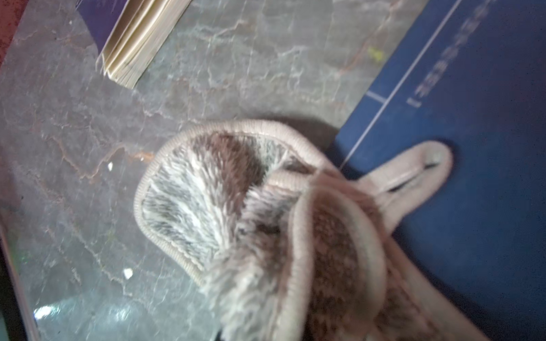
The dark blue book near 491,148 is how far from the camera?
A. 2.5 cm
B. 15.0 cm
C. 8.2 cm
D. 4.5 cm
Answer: C
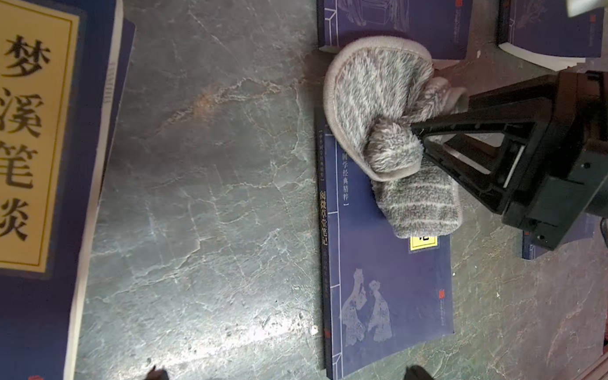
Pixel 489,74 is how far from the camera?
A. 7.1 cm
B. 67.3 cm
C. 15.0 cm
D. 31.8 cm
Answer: D
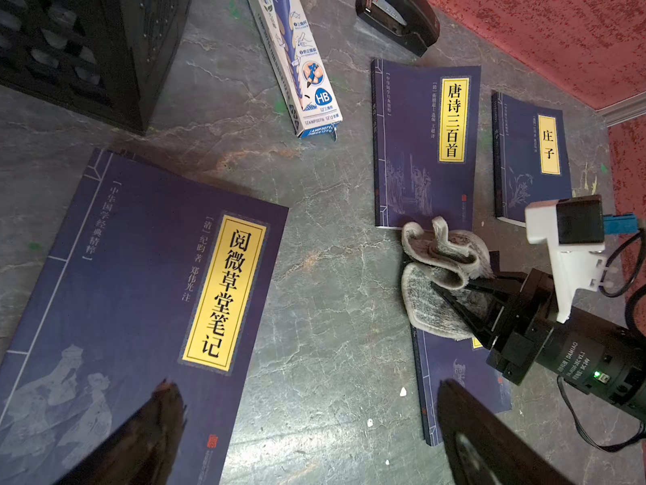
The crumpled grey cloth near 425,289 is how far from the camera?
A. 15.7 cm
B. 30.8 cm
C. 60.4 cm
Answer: B
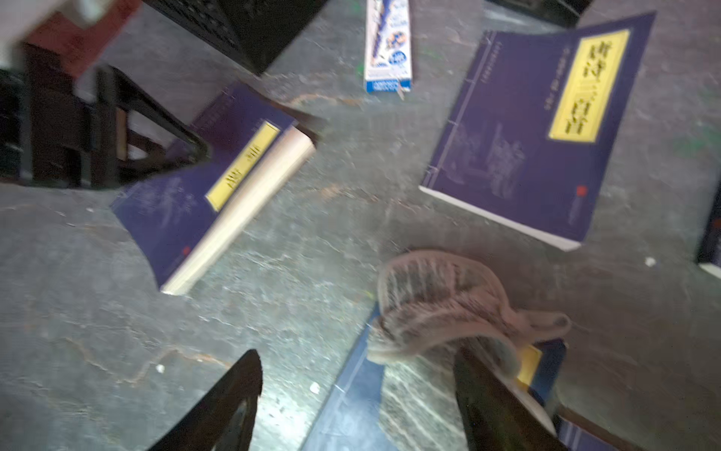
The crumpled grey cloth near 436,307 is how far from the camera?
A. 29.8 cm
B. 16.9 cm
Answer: B
